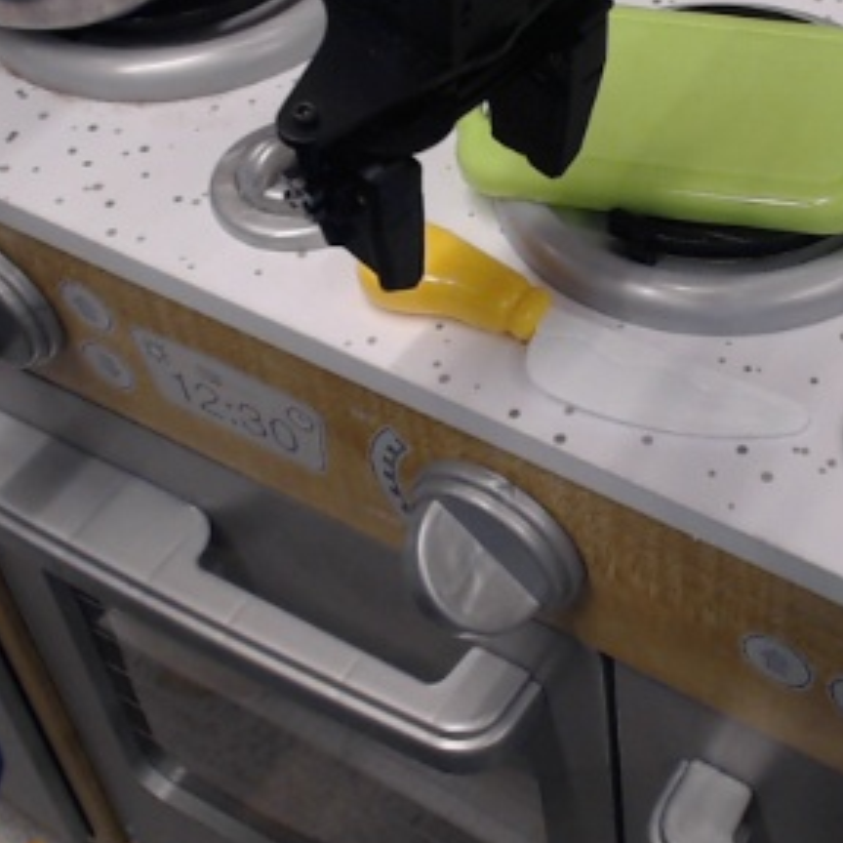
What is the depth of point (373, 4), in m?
0.396
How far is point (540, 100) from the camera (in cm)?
45.0
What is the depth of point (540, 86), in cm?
44.6
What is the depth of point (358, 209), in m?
0.400
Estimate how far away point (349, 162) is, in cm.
39.1
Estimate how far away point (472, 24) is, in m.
0.389
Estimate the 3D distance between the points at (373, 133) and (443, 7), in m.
0.034
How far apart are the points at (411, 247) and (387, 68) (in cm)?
4.8
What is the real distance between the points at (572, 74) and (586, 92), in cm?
1.1
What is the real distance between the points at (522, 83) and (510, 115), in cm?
1.5
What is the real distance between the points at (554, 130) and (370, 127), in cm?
7.0
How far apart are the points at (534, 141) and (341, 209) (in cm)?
7.3
